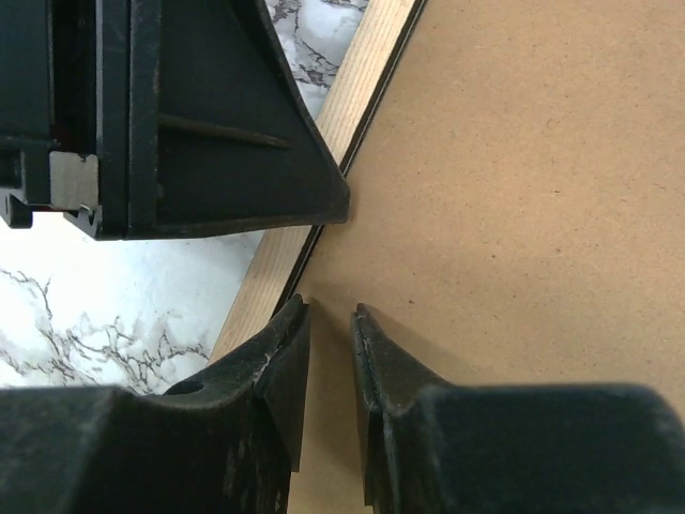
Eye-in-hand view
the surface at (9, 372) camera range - 20.0cm.
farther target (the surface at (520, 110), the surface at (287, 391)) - The surface at (520, 110).
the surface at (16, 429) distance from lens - 3.2cm.
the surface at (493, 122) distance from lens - 14.4cm.
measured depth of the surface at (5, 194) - 7.9cm.
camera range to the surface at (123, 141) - 7.7cm.
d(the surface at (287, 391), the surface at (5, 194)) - 7.6cm.
